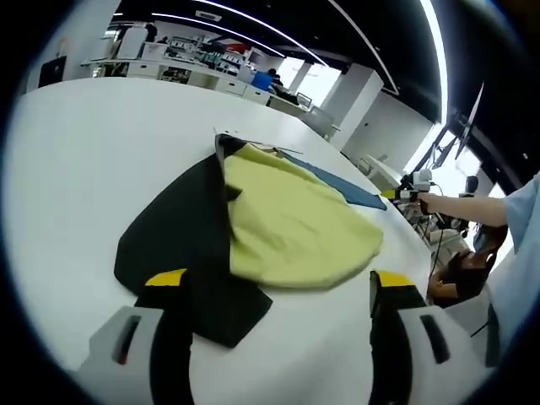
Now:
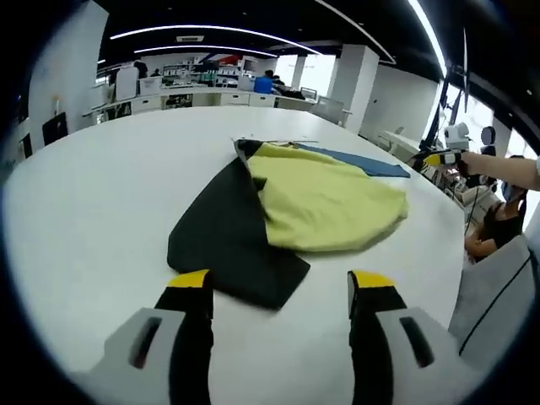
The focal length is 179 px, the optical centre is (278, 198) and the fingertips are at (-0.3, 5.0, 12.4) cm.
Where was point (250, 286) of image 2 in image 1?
[205, 318]
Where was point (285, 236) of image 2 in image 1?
[249, 264]
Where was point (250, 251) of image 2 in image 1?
[210, 274]
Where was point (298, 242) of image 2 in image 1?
[262, 273]
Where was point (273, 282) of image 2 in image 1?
[231, 315]
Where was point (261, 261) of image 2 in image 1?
[221, 288]
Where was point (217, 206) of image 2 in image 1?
[180, 210]
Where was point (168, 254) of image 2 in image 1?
[116, 262]
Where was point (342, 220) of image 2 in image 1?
[313, 252]
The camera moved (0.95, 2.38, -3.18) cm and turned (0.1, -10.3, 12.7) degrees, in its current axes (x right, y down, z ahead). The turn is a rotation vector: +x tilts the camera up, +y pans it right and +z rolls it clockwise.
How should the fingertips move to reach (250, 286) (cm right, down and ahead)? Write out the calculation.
Same point in image 1: (205, 318)
Lens distortion: too large to triangulate
Estimated depth ≈ 14.7 cm
Right of the camera ≈ -2.5 cm
Down from the camera ≈ 8.0 cm
Offset = (right, down, depth) - fingertips = (-2.5, 8.0, 14.7) - (-0.3, 5.0, 12.4) = (-2.2, 3.0, 2.3) cm
Between the fingers? no
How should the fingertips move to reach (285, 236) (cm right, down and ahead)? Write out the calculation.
Same point in image 1: (249, 264)
Lens distortion: too large to triangulate
Estimated depth ≈ 19.6 cm
Right of the camera = (x - centre x) * depth / focal length = (285 - 278) * 19.6 / 179 = 0.8 cm
Down from the camera = (y - centre y) * depth / focal length = (236 - 198) * 19.6 / 179 = 4.2 cm
Offset = (right, down, depth) - fingertips = (0.8, 4.2, 19.6) - (-0.3, 5.0, 12.4) = (1.1, -0.8, 7.2) cm
Between the fingers? no
